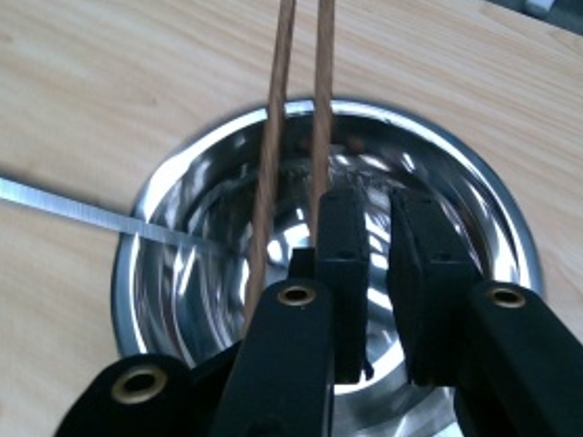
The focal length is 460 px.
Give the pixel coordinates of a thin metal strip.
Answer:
(9, 193)

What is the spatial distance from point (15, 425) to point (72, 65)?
18.4 centimetres

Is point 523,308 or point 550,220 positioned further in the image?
point 550,220

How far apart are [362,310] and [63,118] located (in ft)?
0.730

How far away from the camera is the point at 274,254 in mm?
192

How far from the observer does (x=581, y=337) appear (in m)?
0.182

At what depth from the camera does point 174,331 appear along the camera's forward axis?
151mm

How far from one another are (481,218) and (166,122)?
0.165 meters

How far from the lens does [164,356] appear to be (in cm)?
6.5

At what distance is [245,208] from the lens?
0.604 ft

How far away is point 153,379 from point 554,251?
196 mm

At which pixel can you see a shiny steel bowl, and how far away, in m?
(212,264), 0.171 m

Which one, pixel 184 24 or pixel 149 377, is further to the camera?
pixel 184 24

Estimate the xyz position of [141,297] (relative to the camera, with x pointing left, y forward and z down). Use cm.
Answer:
(4.6, 14.6, 2.4)

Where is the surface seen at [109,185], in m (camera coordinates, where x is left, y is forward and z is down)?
(0.086, 0.226, -0.016)

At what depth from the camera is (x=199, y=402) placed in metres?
0.064

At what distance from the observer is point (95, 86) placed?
0.256 metres

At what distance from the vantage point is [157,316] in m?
0.148

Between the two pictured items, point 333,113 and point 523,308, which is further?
point 333,113
